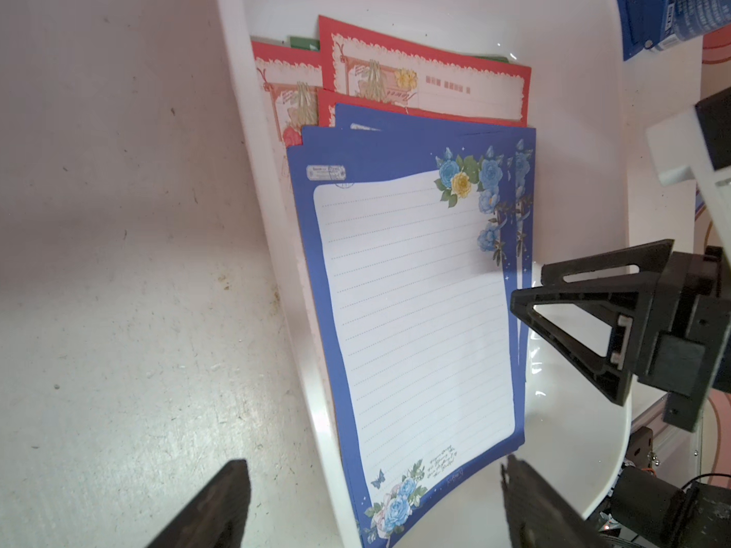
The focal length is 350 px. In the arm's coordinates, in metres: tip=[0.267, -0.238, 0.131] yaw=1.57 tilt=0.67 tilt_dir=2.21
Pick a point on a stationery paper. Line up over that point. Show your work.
Stationery paper: at (379, 68)
Going straight down, the gripper lands at: (264, 365)
Gap right in the image ≈ 0.073 m
Gap up in the image ≈ 0.163 m
Image right, in the arm's axes = (cos(yaw), sin(yaw)) = (cos(1.57), sin(1.57)) = (0.001, 1.000)
Image up, in the arm's axes = (-sin(yaw), cos(yaw)) = (-1.000, 0.001)
Move = gap right × image right + gap up × image up = 0.073 × (0.001, 1.000) + 0.163 × (-1.000, 0.001) = (-0.163, 0.073) m
New position = tip + move = (0.267, -0.238) + (-0.163, 0.073) = (0.104, -0.165) m
Distance to move = √((-0.163)² + 0.073²) = 0.179 m
Lined up before the move (within 0.02 m)? 0.179 ≥ 0.02, so no
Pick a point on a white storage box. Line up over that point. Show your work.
White storage box: at (551, 23)
Going straight down, the gripper lands at: (264, 365)
Gap right in the image ≈ 0.189 m
Gap up in the image ≈ 0.204 m
Image right, in the arm's axes = (cos(yaw), sin(yaw)) = (cos(1.57), sin(1.57)) = (0.001, 1.000)
Image up, in the arm's axes = (-sin(yaw), cos(yaw)) = (-1.000, 0.001)
Move = gap right × image right + gap up × image up = 0.189 × (0.001, 1.000) + 0.204 × (-1.000, 0.001) = (-0.204, 0.189) m
New position = tip + move = (0.267, -0.238) + (-0.204, 0.189) = (0.063, -0.049) m
Distance to move = √((-0.204)² + 0.189²) = 0.278 m
Lined up before the move (within 0.02 m)? 0.278 ≥ 0.02, so no
